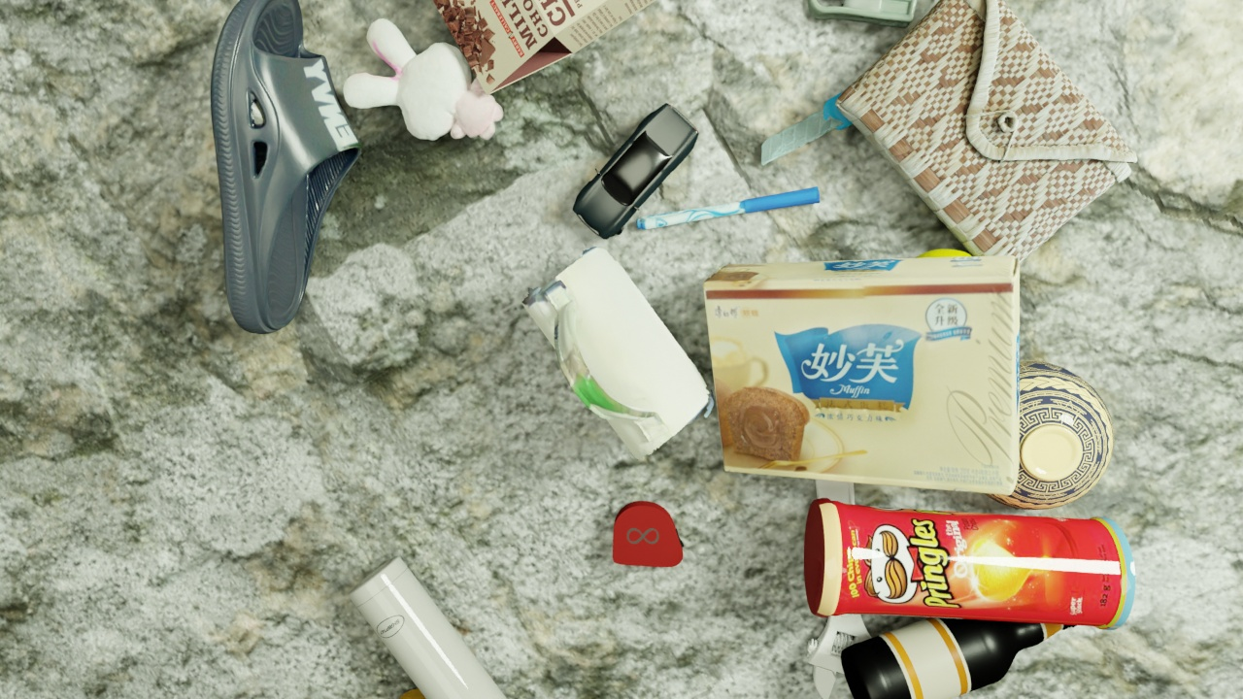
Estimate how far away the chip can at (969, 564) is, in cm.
65.6
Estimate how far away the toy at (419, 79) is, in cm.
69.6
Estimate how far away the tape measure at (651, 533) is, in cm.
73.6
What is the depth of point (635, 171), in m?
0.67
